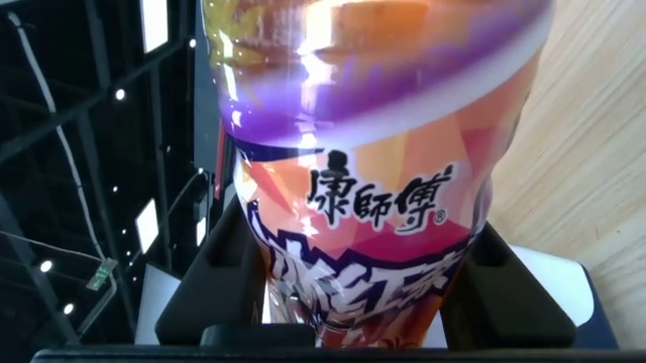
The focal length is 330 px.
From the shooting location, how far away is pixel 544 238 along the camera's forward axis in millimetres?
214

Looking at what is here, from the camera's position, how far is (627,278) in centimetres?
15.5

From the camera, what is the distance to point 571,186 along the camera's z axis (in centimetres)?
20.2

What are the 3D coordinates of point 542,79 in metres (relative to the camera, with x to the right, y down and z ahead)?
(0.178, -0.080, 0.261)

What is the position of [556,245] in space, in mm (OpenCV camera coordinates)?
(148, 41, 203)

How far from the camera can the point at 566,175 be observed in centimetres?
20.8

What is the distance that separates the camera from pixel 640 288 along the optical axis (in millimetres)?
149

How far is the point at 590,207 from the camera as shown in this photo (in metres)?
0.18

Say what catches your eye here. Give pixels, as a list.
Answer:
- bottle (373,151)

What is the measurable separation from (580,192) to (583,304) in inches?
3.03

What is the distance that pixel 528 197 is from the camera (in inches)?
9.51

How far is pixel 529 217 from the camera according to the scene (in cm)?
23.5
